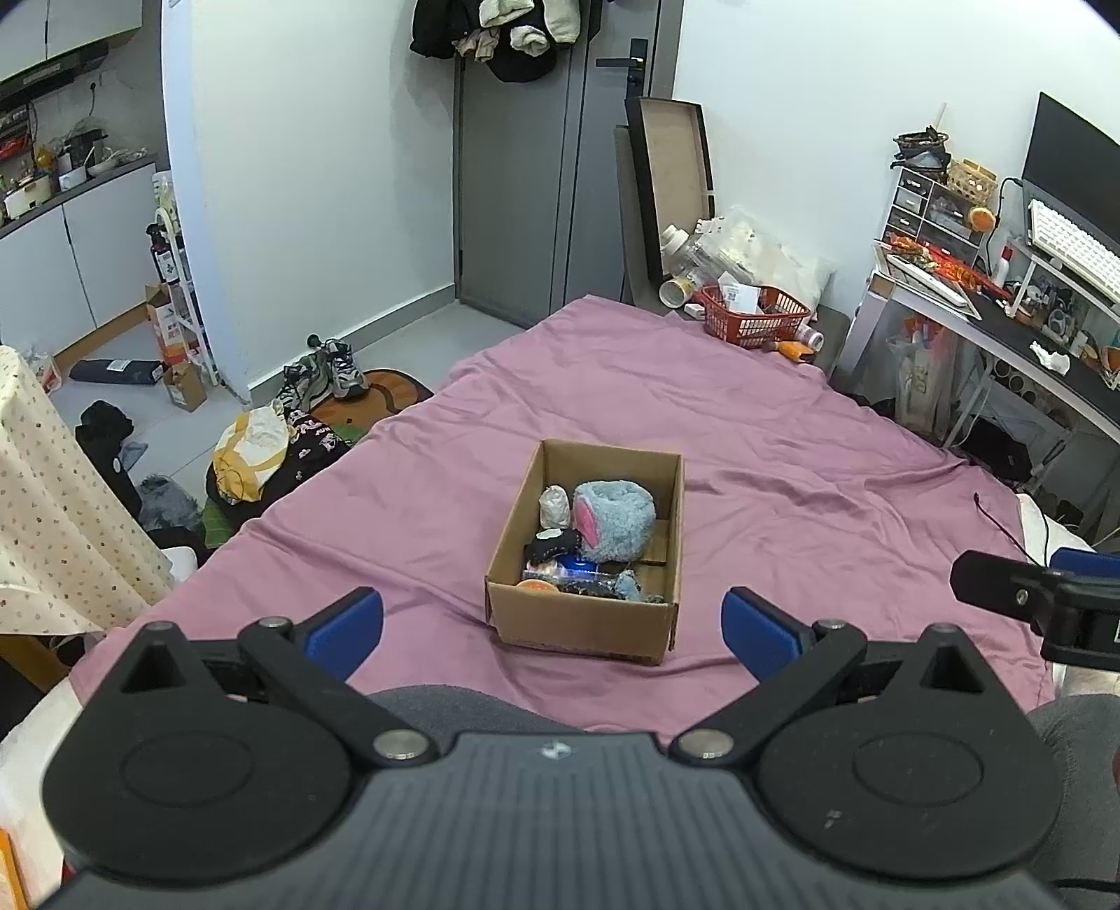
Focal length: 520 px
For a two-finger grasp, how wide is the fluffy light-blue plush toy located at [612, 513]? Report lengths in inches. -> around 3.1 inches
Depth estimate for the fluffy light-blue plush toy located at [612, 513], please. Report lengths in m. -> around 0.487 metres
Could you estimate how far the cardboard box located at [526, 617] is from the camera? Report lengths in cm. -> around 41.7 centimetres
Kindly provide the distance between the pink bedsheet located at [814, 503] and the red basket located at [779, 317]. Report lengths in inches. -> around 17.0 inches
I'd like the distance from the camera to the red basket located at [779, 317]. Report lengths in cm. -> around 86.8 centimetres
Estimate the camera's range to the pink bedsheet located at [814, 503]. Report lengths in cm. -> around 59.4 centimetres
